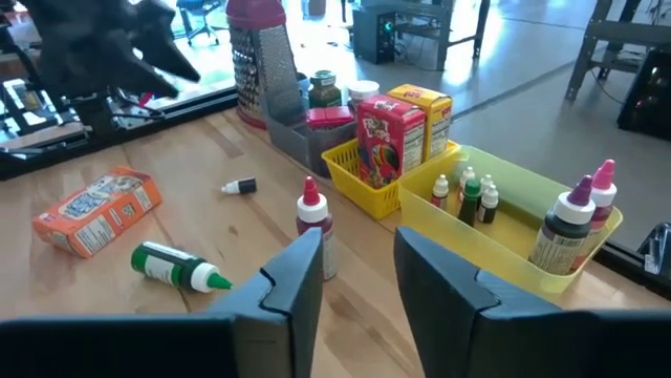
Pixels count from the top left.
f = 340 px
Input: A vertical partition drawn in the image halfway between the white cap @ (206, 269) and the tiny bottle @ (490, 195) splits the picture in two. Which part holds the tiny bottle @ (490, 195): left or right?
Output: Right.
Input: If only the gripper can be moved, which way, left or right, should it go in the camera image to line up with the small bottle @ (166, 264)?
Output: Left.
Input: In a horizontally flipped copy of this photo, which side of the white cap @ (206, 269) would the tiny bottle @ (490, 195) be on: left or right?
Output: Left.
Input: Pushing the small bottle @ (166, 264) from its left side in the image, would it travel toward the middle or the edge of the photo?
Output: The middle.
